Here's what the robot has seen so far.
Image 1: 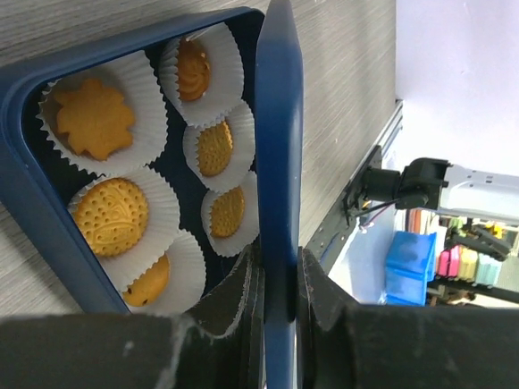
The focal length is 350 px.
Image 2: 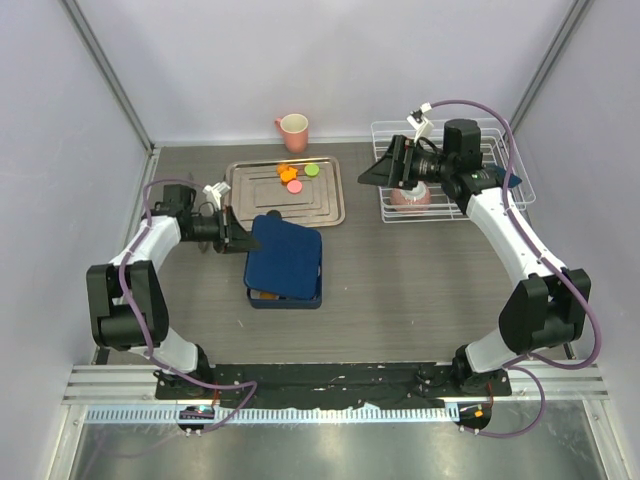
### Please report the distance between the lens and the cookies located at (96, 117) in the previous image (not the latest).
19.5 cm or so.

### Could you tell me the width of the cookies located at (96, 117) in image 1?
Maybe 4.0 cm.

